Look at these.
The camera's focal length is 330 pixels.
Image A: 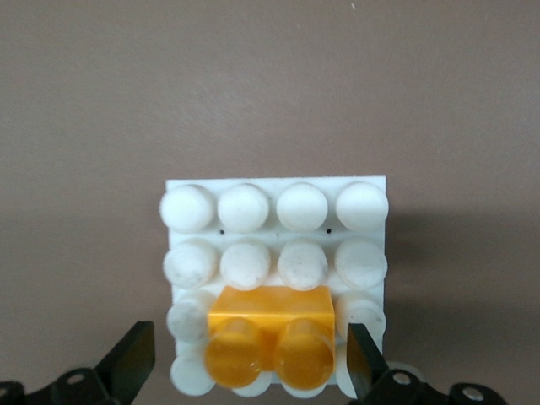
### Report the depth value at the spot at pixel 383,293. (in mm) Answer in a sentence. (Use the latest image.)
The scene depth at the spot at pixel 383,293 is 198 millimetres.

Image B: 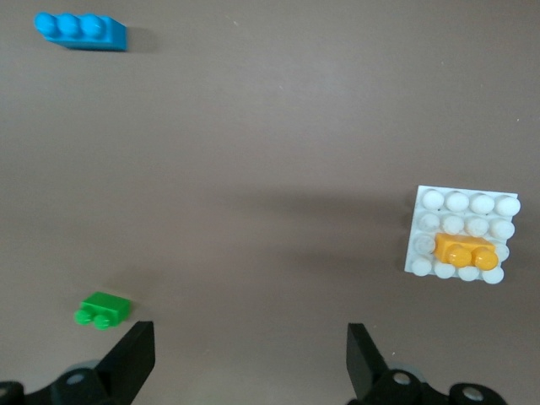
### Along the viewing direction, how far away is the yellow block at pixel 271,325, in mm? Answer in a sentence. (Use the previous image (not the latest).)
The scene depth at the yellow block at pixel 271,325 is 163 millimetres.

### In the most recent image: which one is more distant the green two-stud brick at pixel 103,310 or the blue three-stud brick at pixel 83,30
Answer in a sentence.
Ranking the green two-stud brick at pixel 103,310 and the blue three-stud brick at pixel 83,30 by depth, the farther comes out as the green two-stud brick.

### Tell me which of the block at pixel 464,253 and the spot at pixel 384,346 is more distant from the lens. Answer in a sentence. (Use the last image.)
Comparing the spot at pixel 384,346 and the block at pixel 464,253, the more distant object is the spot at pixel 384,346.

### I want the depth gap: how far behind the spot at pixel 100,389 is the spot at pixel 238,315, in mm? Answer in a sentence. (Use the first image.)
Depth-wise, the spot at pixel 238,315 exceeds the spot at pixel 100,389 by 69 millimetres.

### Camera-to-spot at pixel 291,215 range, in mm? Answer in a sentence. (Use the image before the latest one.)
Measured from the camera, the spot at pixel 291,215 is 178 millimetres away.

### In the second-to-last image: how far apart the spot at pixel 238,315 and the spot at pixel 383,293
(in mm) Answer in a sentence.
The distance from the spot at pixel 238,315 to the spot at pixel 383,293 is 91 millimetres.

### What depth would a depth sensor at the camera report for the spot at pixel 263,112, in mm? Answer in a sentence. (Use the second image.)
The distance from the camera to the spot at pixel 263,112 is 455 millimetres.

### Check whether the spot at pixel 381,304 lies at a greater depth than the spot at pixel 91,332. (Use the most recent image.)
no

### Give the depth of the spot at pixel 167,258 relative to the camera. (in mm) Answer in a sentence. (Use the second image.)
Relative to the camera, the spot at pixel 167,258 sits at a depth of 522 millimetres.

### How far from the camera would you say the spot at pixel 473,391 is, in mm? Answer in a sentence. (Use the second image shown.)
The camera is separated from the spot at pixel 473,391 by 96 millimetres.

